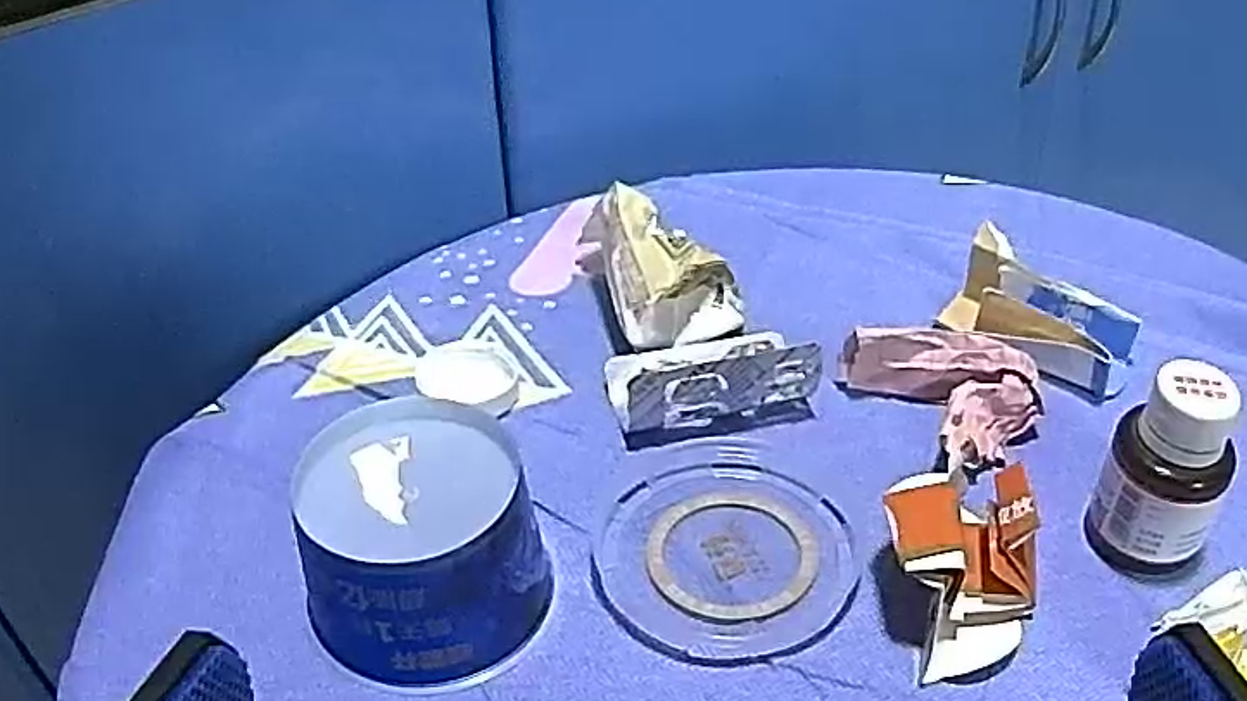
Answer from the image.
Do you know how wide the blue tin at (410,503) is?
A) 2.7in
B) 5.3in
A) 2.7in
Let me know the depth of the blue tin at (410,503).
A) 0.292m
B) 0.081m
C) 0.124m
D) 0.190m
A) 0.292m
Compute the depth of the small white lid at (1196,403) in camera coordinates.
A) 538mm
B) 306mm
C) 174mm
B) 306mm
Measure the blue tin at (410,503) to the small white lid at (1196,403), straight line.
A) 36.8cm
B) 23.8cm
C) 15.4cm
B) 23.8cm
